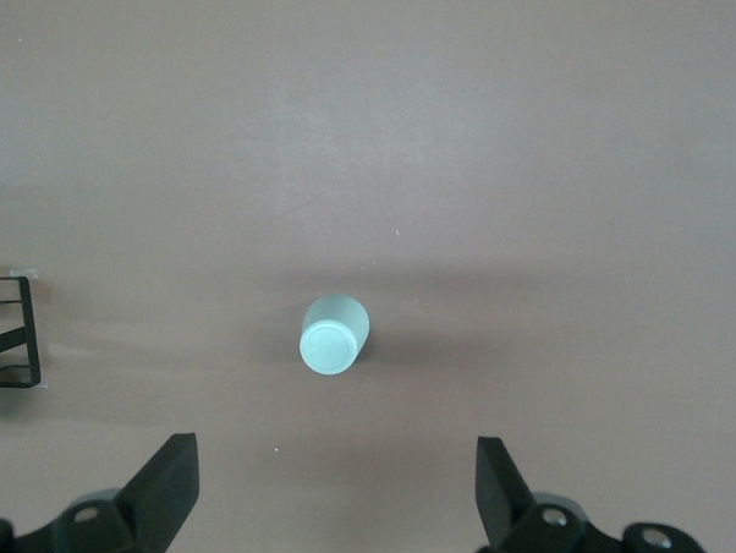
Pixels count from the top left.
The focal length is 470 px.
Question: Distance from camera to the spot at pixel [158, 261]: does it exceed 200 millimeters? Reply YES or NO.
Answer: YES

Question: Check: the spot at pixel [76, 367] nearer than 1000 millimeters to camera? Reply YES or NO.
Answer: YES

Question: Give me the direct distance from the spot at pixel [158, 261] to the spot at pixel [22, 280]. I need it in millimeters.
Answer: 162

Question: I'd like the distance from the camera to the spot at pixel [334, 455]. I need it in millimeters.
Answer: 572

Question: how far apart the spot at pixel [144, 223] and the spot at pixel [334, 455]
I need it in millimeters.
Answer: 349

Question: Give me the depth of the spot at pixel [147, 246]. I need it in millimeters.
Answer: 537

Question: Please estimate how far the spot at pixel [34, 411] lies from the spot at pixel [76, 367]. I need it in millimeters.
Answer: 81

